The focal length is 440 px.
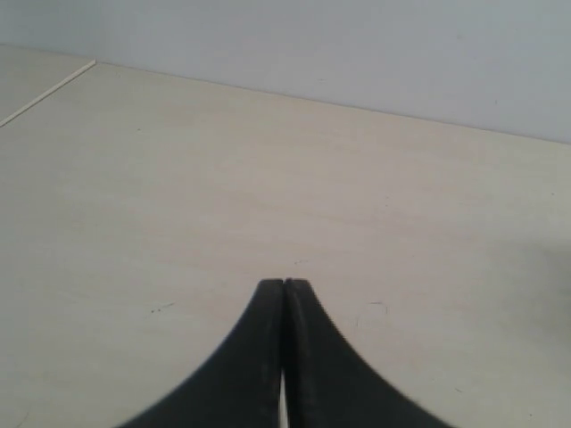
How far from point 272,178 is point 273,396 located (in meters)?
0.418

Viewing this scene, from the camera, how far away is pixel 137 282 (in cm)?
34.2

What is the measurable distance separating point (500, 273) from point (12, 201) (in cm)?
44.5

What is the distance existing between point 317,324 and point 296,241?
0.312 metres

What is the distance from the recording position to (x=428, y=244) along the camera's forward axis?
42.0 cm

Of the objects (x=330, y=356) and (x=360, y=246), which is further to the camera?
(x=360, y=246)

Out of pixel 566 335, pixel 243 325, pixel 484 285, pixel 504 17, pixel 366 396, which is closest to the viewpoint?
pixel 366 396

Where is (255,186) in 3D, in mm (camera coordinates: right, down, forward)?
(-30, -8, 465)

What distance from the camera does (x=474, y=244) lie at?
16.87 inches

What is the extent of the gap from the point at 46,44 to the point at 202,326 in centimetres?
58.7

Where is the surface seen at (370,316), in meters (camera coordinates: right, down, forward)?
(0.067, 0.094, 0.341)

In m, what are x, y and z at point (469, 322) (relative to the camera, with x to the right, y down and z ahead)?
(0.146, 0.101, 0.348)

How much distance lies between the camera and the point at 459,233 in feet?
1.445

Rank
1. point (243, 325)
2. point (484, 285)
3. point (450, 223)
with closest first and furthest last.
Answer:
point (243, 325) → point (484, 285) → point (450, 223)

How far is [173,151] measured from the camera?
1.654 feet

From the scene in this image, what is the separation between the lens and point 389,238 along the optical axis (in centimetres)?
42.1

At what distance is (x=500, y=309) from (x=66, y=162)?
434 millimetres

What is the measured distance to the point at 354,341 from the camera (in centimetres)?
32.0

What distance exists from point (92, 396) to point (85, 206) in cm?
19.1

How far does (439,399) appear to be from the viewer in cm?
29.1

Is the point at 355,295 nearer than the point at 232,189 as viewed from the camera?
Yes

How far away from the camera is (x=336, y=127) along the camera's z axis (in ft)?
1.988

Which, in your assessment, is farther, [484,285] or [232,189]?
[232,189]
